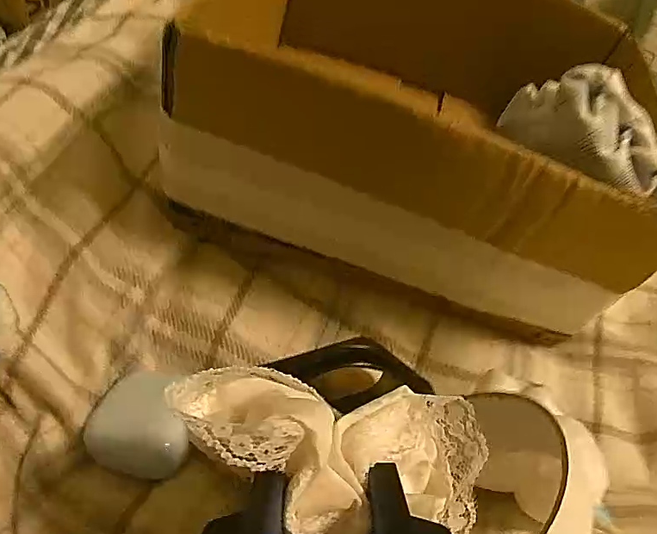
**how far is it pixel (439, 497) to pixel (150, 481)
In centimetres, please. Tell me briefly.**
Going straight from pixel (439, 497) to pixel (150, 481) covers 11.5 cm.

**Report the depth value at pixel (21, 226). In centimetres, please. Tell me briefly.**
From the lens, pixel (21, 226) is about 21.3 cm away.

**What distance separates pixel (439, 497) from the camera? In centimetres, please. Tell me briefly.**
From where the picture was taken, pixel (439, 497) is about 12.4 cm away.

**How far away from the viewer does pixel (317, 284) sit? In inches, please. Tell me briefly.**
Pixel (317, 284) has a depth from the camera of 10.2 in.

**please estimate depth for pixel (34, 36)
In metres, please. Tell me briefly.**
Pixel (34, 36) sits 0.381 m from the camera.

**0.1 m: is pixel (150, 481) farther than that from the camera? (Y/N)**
Y.

